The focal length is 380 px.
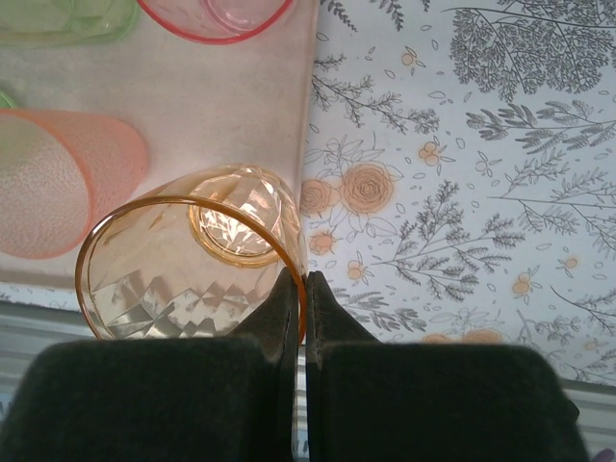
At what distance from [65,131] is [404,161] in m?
0.211

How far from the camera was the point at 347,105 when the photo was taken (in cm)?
26.4

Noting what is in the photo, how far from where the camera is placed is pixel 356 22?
9.67 inches

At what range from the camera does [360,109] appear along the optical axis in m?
0.265

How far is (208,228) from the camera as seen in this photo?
0.207 metres

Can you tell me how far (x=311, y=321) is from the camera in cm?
9.3

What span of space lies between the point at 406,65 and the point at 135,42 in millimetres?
182

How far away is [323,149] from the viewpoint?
10.86 inches

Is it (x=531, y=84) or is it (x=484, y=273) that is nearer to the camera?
(x=531, y=84)

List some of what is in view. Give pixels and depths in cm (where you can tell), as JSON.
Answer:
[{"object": "pink tumbler", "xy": [217, 12]}, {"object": "faceted amber tumbler", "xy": [184, 279], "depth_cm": 18.4}, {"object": "salmon tumbler", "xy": [48, 184], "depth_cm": 18.3}]

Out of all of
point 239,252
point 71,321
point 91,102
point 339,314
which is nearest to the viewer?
point 339,314

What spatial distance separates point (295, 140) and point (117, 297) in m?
0.164

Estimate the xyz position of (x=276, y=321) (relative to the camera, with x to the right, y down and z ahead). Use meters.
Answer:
(-0.008, 0.022, 0.092)

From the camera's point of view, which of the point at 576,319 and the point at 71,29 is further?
the point at 576,319

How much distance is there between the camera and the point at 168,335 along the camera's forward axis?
0.160 meters

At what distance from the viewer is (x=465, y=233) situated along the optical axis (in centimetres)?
29.7

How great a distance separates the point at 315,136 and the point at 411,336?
7.58 inches

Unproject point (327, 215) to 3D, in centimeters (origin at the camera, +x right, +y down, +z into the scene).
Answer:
(1.4, -1.1, 29.4)
